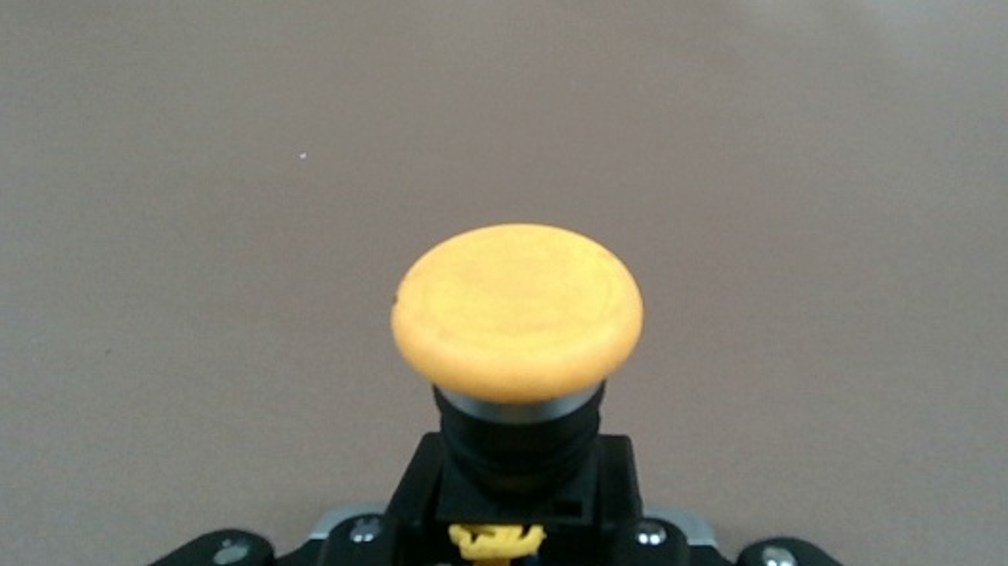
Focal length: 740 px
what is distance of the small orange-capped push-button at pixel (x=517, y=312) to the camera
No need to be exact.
0.10 m.

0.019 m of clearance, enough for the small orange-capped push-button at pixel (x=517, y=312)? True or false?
False.

